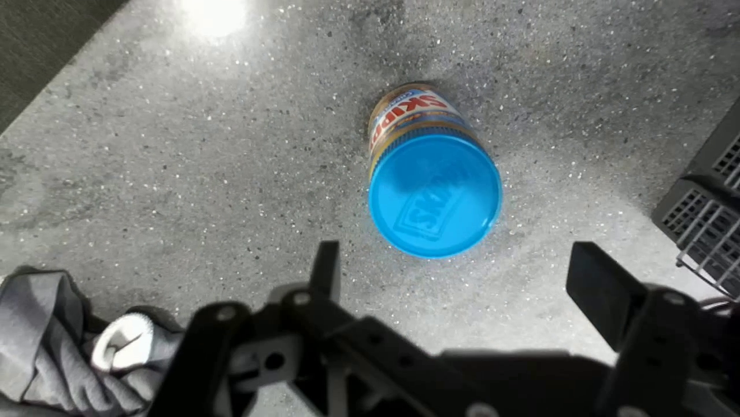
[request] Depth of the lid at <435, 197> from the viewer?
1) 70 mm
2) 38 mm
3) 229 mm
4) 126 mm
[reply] 3) 229 mm
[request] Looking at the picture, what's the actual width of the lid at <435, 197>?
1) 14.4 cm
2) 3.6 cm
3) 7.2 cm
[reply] 3) 7.2 cm
